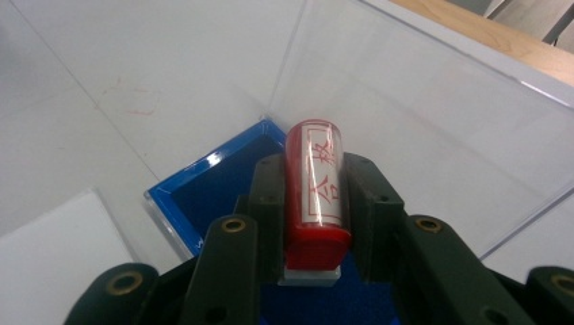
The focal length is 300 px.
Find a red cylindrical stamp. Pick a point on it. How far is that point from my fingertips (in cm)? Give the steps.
Where the fingertips would meet: pixel (309, 179), depth ≈ 11.2 cm
Red cylindrical stamp: pixel (317, 234), depth ≈ 8.4 cm
Ahead = object depth - fingertip depth = 8.4 - 11.2 = -2.8 cm
Right of the fingertips ≈ 0.0 cm
Down from the fingertips ≈ 1.4 cm
Distance = √(ahead² + right² + down²) = √((-2.8)² + 0.0² + 1.4²) = 3.1 cm
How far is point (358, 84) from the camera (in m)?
0.23
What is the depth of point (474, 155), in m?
0.20
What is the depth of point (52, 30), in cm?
26.0
